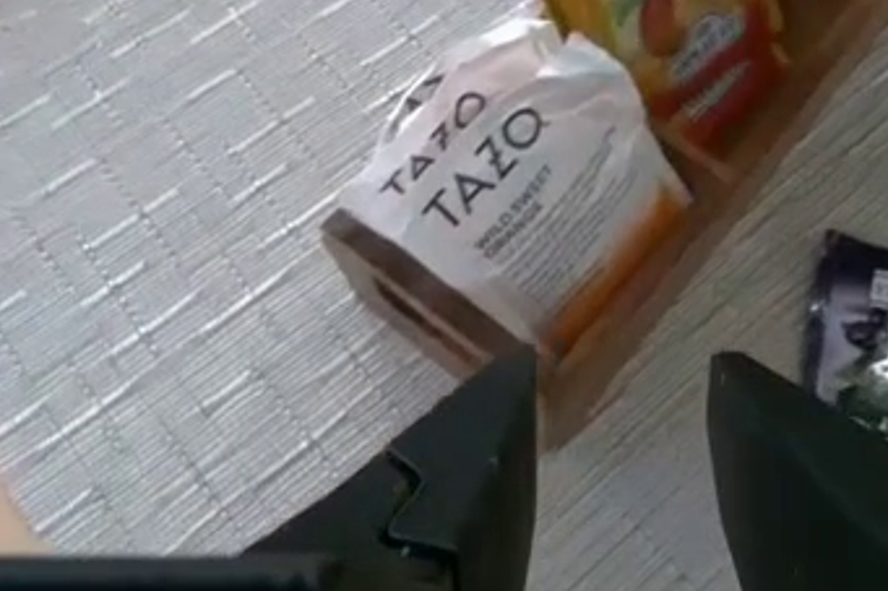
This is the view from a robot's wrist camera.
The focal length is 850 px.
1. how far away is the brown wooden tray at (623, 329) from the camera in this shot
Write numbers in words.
nine inches
